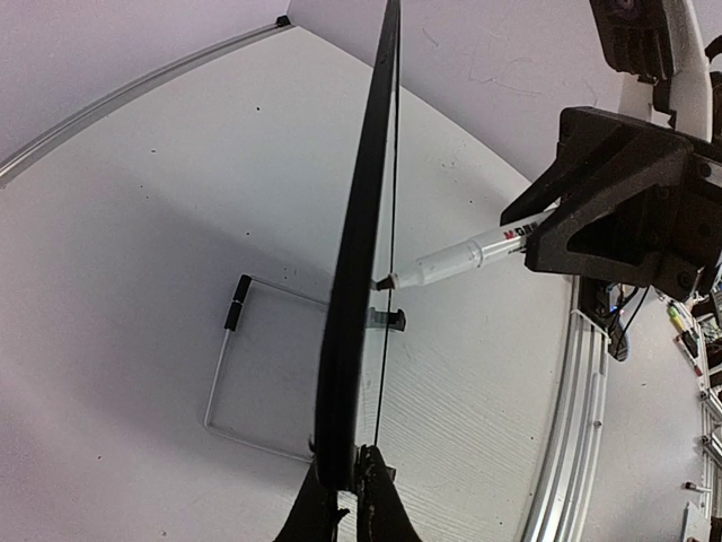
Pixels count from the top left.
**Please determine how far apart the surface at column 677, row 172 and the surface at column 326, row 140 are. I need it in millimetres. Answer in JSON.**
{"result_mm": 468}

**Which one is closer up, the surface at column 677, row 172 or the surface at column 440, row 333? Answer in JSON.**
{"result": "surface at column 677, row 172"}

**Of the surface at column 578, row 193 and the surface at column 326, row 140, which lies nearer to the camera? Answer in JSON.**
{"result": "surface at column 578, row 193"}

